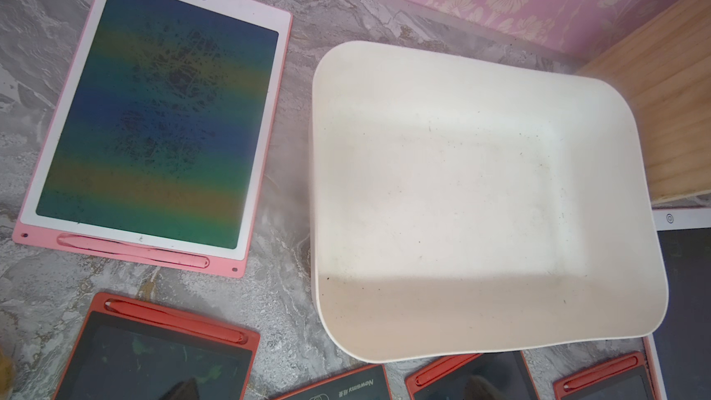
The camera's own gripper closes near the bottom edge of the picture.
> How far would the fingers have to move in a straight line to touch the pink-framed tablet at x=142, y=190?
~254 mm.
